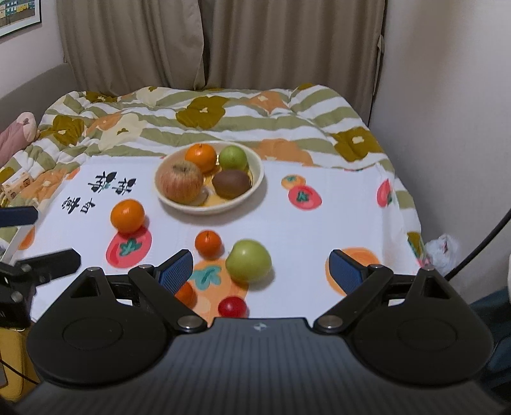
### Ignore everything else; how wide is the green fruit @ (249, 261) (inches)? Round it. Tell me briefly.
Edge to edge, the green fruit @ (249, 261) spans 2 inches.

